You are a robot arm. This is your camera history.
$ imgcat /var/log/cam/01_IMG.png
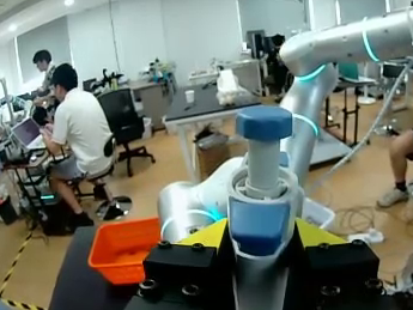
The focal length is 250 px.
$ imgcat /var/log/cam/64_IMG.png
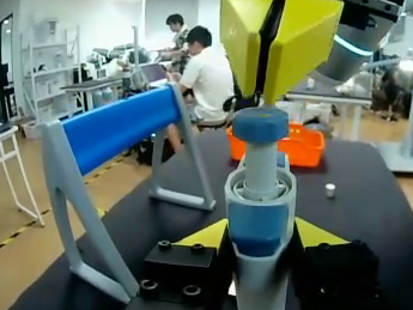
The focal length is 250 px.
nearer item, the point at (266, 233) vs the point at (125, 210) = point at (266, 233)
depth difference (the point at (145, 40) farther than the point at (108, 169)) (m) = 3.49
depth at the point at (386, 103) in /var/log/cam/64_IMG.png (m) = 3.79
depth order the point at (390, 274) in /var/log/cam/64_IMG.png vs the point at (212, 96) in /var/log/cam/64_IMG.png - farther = point at (212, 96) in /var/log/cam/64_IMG.png
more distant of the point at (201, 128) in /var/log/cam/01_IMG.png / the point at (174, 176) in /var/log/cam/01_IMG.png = point at (201, 128) in /var/log/cam/01_IMG.png
